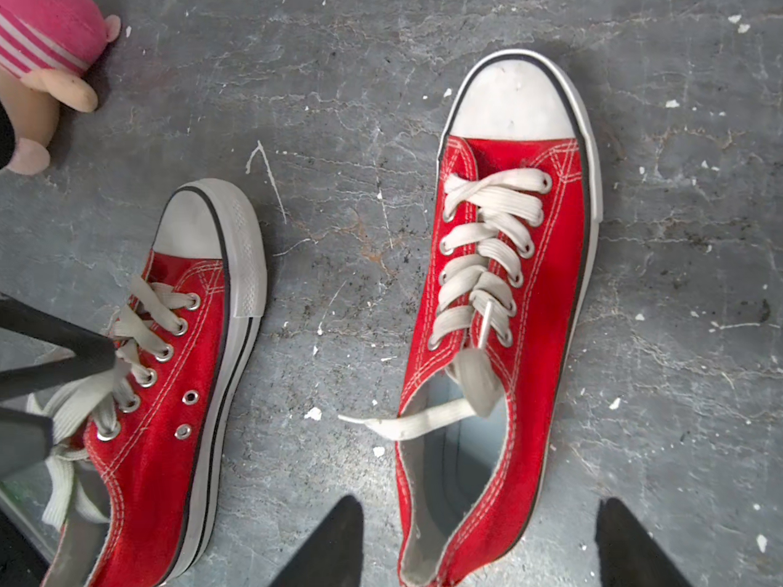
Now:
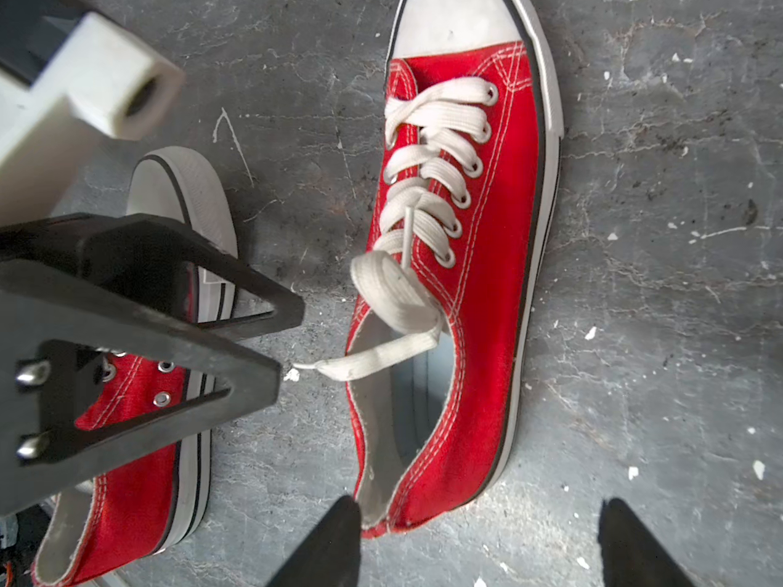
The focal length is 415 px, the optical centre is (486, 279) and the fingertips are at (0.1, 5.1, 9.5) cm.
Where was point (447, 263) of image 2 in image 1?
[506, 343]
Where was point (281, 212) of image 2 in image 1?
[313, 251]
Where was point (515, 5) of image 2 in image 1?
[572, 106]
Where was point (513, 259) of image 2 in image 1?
[557, 334]
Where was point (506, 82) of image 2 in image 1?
[560, 174]
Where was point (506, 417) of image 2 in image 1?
[538, 481]
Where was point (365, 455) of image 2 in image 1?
[411, 513]
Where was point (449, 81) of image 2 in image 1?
[511, 170]
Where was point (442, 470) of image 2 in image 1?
[486, 533]
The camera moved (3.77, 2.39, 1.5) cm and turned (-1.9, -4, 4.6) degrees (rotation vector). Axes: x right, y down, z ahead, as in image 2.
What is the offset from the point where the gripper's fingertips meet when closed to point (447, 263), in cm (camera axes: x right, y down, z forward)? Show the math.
In image 1: (506, 343)
Lens distortion: small
With the camera's turn undone = (506, 343) rotated by (1.9, 4, -4.6) degrees = (540, 326)
Shift in x = 540 - 447 = 93 px
Pixels from centre = 540 - 486 = 54 px
Depth = (focal length * move right - pixels from centre * move ahead) / shift = (415 * 3.77 - 54 * 1.5) / 93 = (1564.55 - 81) / 93 = 1483.55 / 93 = 16.0 cm
Right of the camera = (x - centre x) * depth / focal length = (447 - 486) * 16.0 / 415 = -1.5 cm
Down from the camera = (y - centre y) * depth / focal length = (263 - 279) * 16.0 / 415 = -0.6 cm
Offset = (right, down, depth) - fingertips = (-1.5, -0.6, 16.0) - (0.1, 5.1, 9.5) = (-1.6, -5.7, 6.5) cm
Between the fingers? no
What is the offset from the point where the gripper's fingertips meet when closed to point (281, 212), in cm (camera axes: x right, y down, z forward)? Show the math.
In image 1: (313, 251)
Lens distortion: small
With the camera's turn undone = (313, 251) rotated by (1.9, 4, -4.6) degrees = (344, 251)
Shift in x = 344 - 281 = 63 px
Pixels from centre = 344 - 486 = -142 px
Depth = (focal length * move right - pixels from centre * move ahead) / shift = (415 * 3.77 - (-142) * 1.5) / 63 = (1564.55 - (-213)) / 63 = 1777.55 / 63 = 28.2 cm
Right of the camera ~ -13.8 cm
Down from the camera ~ -4.2 cm
Offset = (right, down, depth) - fingertips = (-13.8, -4.2, 28.2) - (0.1, 5.1, 9.5) = (-13.9, -9.3, 18.7) cm
Between the fingers? no
